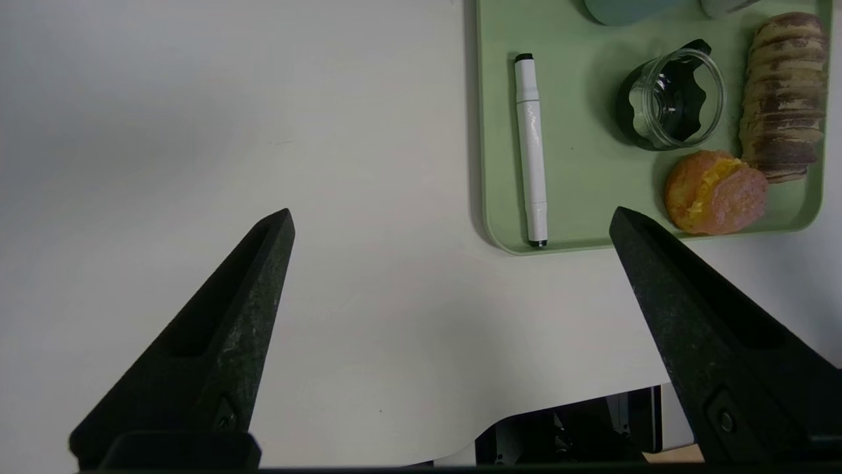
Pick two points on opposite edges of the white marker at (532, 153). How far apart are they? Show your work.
Physical size ≈ 15.5 cm
Edge pixels: (523, 54), (541, 247)
Size in pixels = √((541 − 523)² + (247 − 54)²) = 194 px
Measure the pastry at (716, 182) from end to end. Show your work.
Physical size ≈ 7.2 cm
Edge pixels: (716, 151), (716, 234)
Size in pixels = 234 − 151 = 83 px
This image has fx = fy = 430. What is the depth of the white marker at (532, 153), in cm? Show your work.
Distance from the camera = focal length × physical size ÷ size in pixels = 430 × 15.5 ÷ 194 = 34.4 cm
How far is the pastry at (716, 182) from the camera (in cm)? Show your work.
Distance from the camera = focal length × physical size ÷ size in pixels = 430 × 7.2 ÷ 83 = 37.3 cm
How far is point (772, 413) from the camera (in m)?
0.07
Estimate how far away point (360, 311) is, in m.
0.33
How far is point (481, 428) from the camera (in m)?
0.36
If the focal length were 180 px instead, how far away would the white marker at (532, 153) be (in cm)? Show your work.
Distance from the camera = focal length × physical size ÷ size in pixels = 180 × 15.5 ÷ 194 = 14.4 cm
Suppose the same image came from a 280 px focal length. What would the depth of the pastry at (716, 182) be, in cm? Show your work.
Distance from the camera = focal length × physical size ÷ size in pixels = 280 × 7.2 ÷ 83 = 24.3 cm
